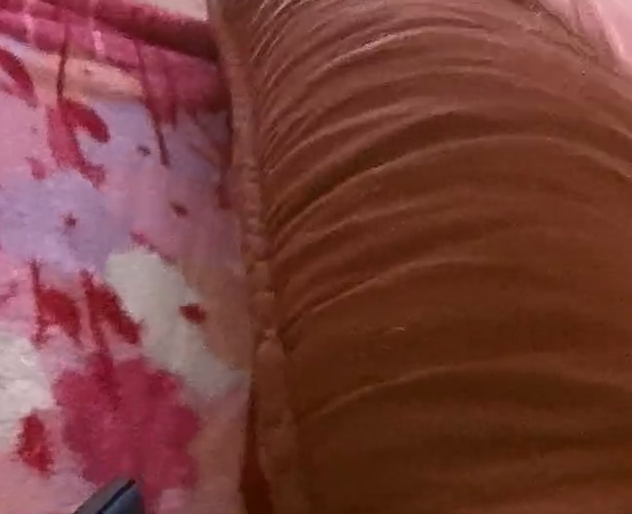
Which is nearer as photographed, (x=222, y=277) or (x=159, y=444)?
(x=159, y=444)

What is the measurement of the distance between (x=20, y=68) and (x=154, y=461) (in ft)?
0.632

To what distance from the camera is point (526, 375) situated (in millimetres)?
107

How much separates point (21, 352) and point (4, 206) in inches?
2.43

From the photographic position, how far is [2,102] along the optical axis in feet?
0.859

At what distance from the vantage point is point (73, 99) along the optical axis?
286 millimetres

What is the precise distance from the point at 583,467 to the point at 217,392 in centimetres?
12.3

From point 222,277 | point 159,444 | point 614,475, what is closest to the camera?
point 614,475

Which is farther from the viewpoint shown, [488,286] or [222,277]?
[222,277]

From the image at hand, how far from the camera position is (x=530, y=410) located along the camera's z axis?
0.105 m

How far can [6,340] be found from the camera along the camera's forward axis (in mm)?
180

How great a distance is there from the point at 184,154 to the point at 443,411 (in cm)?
20.6

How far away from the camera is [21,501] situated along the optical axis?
5.75 inches

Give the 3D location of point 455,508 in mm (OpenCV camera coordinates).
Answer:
(20, 36, 100)

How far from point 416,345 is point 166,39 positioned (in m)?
0.308

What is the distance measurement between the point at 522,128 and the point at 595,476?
75mm

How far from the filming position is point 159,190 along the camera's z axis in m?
0.265

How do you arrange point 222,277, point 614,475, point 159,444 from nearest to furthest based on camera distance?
point 614,475 < point 159,444 < point 222,277

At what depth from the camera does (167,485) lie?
16.9cm

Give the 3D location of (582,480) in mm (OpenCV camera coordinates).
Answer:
(39, 32, 98)

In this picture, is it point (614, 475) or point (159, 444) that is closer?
point (614, 475)

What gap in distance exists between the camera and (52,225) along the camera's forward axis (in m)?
0.224

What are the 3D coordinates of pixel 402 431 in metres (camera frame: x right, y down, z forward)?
(0.013, 0.027, 0.110)
